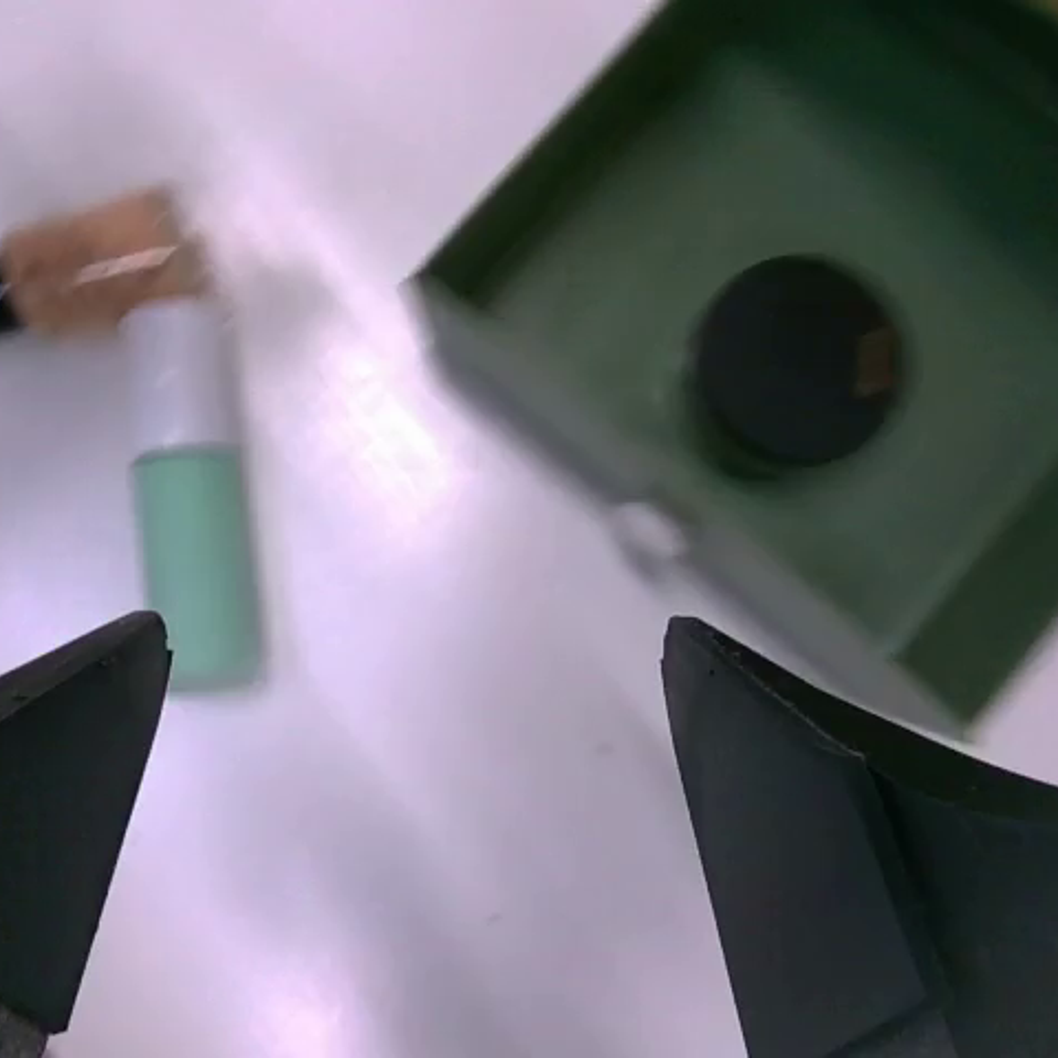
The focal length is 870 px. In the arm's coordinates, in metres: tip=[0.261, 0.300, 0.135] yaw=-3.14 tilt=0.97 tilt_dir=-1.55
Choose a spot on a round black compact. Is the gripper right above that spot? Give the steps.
Round black compact: at (794, 360)
Spot straight below the gripper: (440, 621)
Gap right in the image: about 0.101 m
Gap up in the image: about 0.074 m
Image right, in the arm's axes = (cos(yaw), sin(yaw)) = (cos(-3.14), sin(-3.14)) = (-1.000, -0.002)
Image up, in the arm's axes = (-sin(yaw), cos(yaw)) = (0.002, -1.000)
Move = gap right * image right + gap up * image up = 0.101 * (-1.000, -0.002) + 0.074 * (0.002, -1.000) = (-0.101, -0.074) m
Target = tip + move = (0.261, 0.300) + (-0.101, -0.074) = (0.160, 0.226) m
Length of the move = sqrt((-0.101)^2 + (-0.074)^2) = 0.125 m
Lined up (within 0.02 m)? 0.125 >= 0.02, so no
